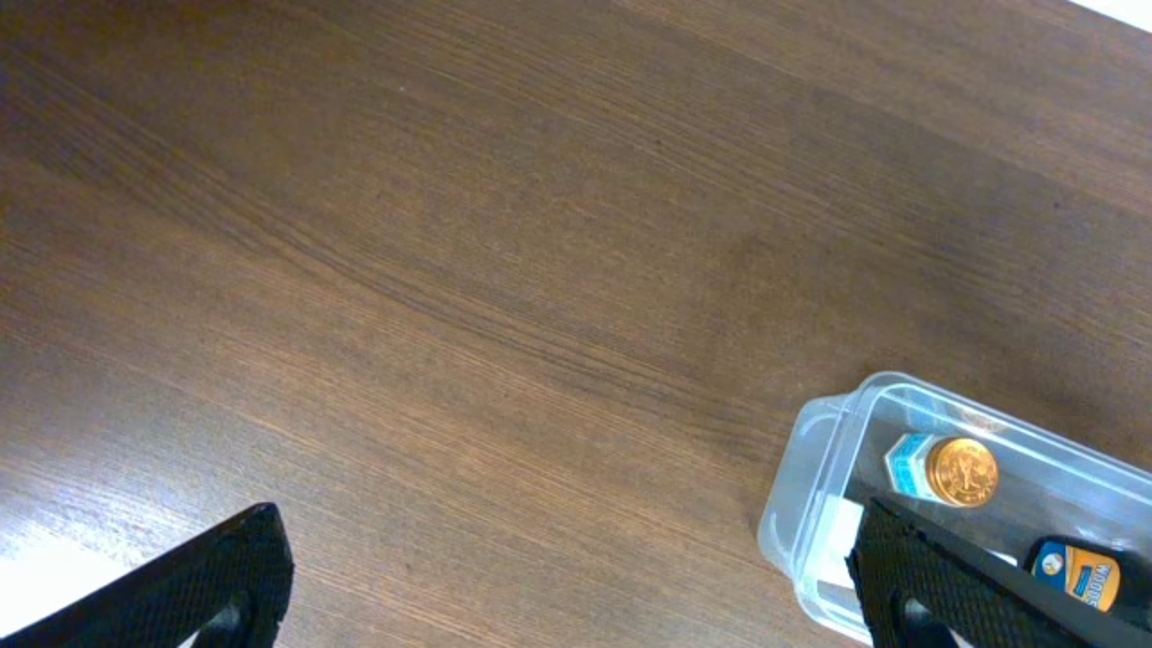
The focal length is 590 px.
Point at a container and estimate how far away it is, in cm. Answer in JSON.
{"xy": [1073, 494], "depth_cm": 39.6}
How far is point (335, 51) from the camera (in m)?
0.420
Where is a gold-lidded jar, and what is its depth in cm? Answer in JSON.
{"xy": [962, 468], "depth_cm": 33.9}
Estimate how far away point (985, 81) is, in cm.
43.9
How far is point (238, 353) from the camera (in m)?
0.387
